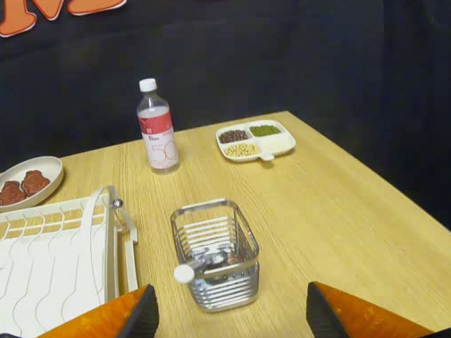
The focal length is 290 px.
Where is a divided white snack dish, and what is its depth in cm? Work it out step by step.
Position in the image: (256, 140)
Edge pixels: (218, 145), (293, 137)
Size in pixels = √((293 - 218)² + (145 - 137)²) = 75 px
Real size ≈ 15.3 cm
Distance = focal length · real size / size in pixels = 290 · 15.3 / 75 = 59.2 cm
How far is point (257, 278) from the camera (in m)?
0.269
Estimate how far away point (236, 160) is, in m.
0.544
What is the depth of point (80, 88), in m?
0.641
